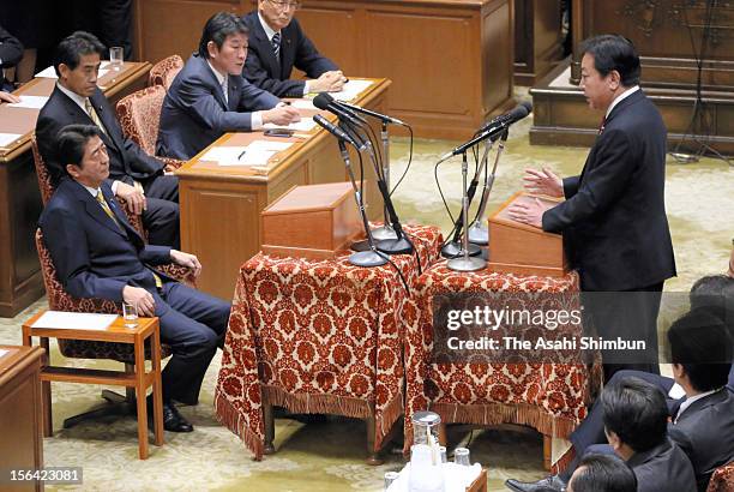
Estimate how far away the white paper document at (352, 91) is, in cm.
1659.4
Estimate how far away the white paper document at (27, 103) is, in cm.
1631.2
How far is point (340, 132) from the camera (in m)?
11.359
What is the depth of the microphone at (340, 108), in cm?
1159.4
